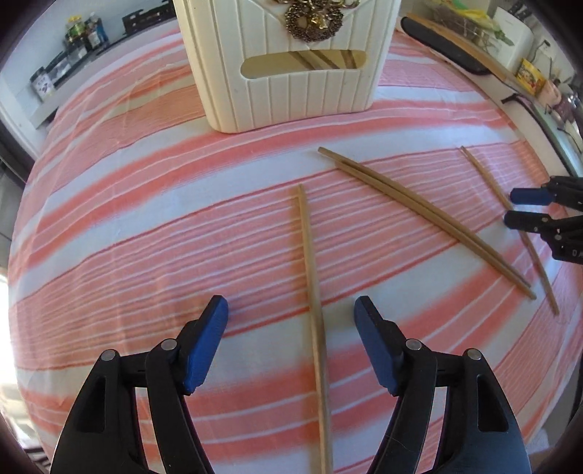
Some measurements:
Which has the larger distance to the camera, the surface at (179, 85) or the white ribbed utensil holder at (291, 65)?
surface at (179, 85)
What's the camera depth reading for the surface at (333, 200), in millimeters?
142
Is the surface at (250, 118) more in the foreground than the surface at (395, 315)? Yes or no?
No.
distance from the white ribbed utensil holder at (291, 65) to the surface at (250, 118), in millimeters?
53
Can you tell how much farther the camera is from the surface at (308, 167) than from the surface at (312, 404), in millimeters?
53
